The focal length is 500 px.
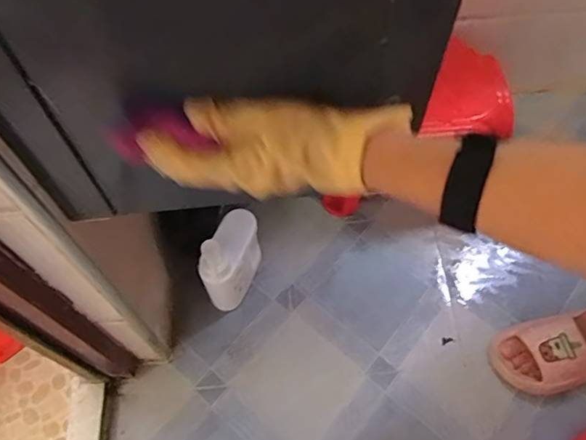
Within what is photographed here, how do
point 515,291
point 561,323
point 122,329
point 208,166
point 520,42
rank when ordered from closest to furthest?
point 208,166 → point 122,329 → point 561,323 → point 515,291 → point 520,42

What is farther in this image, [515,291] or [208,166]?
[515,291]

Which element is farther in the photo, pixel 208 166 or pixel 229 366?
pixel 229 366

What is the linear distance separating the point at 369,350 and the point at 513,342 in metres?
0.252

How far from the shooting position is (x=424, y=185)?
34.1 cm

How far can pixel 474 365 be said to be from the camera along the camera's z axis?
35.41 inches

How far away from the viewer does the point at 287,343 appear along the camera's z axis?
3.049 ft

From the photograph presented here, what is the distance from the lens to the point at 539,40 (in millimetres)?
1119

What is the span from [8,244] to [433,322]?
0.725m

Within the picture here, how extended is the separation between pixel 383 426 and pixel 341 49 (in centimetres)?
70.7

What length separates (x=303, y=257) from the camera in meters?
1.004

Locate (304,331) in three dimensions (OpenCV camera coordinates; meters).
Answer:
(0.022, 0.211, 0.942)

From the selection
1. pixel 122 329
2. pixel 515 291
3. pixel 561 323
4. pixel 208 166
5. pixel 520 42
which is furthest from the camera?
pixel 520 42

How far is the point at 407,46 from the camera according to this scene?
35.2cm

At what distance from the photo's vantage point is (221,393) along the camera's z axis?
2.892ft

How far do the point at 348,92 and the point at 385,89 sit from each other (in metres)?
0.029

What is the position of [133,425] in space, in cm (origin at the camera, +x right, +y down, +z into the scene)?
(-27.6, 35.5, 85.9)

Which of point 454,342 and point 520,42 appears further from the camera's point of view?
point 520,42

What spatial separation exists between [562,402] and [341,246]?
1.566ft

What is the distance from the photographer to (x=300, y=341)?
0.932 metres

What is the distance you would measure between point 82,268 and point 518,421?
0.756 metres

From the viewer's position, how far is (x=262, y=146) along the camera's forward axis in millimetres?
357

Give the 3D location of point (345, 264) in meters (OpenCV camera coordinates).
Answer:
(0.105, 0.089, 0.998)
